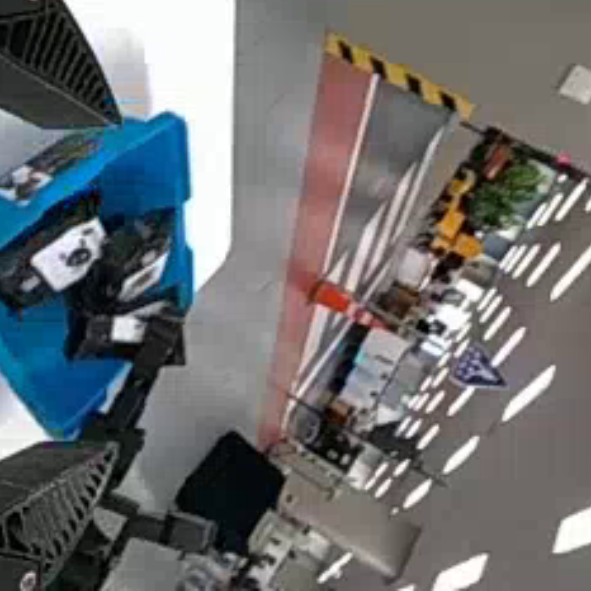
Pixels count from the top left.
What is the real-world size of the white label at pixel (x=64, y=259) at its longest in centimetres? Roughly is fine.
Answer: about 6 centimeters
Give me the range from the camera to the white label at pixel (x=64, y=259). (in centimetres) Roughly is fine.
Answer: about 48 centimeters
